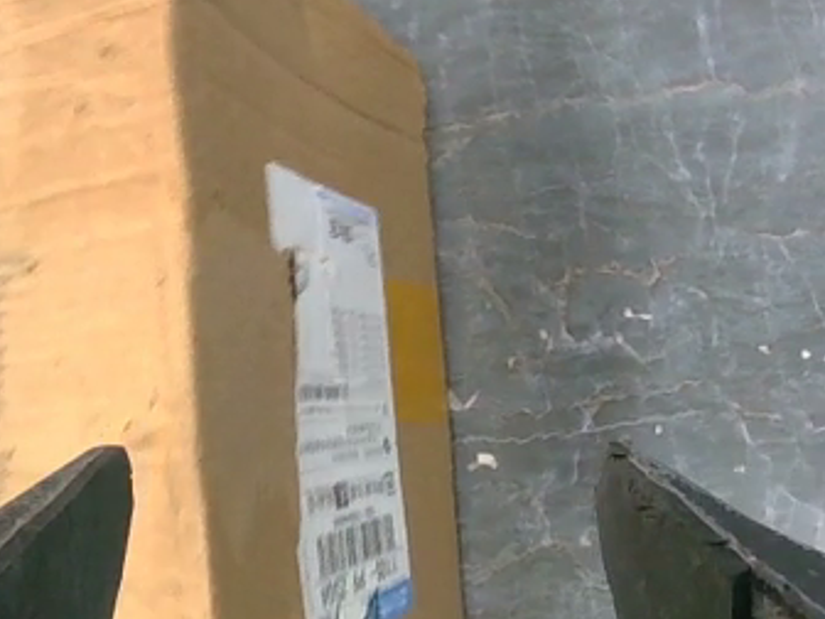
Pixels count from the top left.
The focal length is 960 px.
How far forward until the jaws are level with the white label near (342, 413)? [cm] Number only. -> 7.5
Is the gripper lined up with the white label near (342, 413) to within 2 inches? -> no
